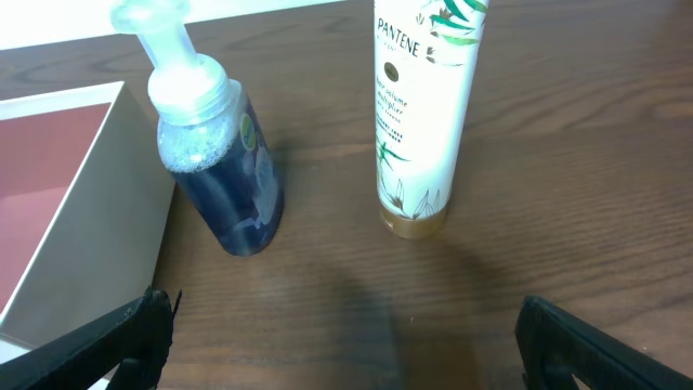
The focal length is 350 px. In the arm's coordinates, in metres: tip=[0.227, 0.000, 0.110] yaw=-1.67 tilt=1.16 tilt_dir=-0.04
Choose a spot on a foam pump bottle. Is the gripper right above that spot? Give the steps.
Foam pump bottle: at (212, 146)
Going straight down, the gripper lands: below the picture
Error right in the picture ≈ -0.075 m
Error up in the picture ≈ 0.108 m
Picture right, in the arm's axes = (cos(yaw), sin(yaw)) = (cos(-1.67), sin(-1.67)) = (-0.099, -0.995)
Picture up, in the arm's axes = (-sin(yaw), cos(yaw)) = (0.995, -0.099)
Move = error right * picture right + error up * picture up = -0.075 * (-0.099, -0.995) + 0.108 * (0.995, -0.099) = (0.115, 0.064) m
Target = tip + move = (0.227, 0.000) + (0.115, 0.064) = (0.342, 0.064) m
Distance to move = sqrt(0.115^2 + 0.064^2) = 0.132 m
Lined up (within 0.02 m)? 0.132 >= 0.02, so no
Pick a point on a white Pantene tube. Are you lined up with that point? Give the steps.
White Pantene tube: at (429, 30)
Going straight down, the gripper lands: below the picture
Error right in the picture ≈ 0.038 m
Error up in the picture ≈ 0.102 m
Picture right, in the arm's axes = (cos(yaw), sin(yaw)) = (cos(-1.67), sin(-1.67)) = (-0.099, -0.995)
Picture up, in the arm's axes = (-sin(yaw), cos(yaw)) = (0.995, -0.099)
Move = error right * picture right + error up * picture up = 0.038 * (-0.099, -0.995) + 0.102 * (0.995, -0.099) = (0.098, -0.048) m
Target = tip + move = (0.227, 0.000) + (0.098, -0.048) = (0.325, -0.048) m
Distance to move = sqrt(0.098^2 + (-0.048)^2) = 0.109 m
Lined up (within 0.02 m)? 0.109 >= 0.02, so no
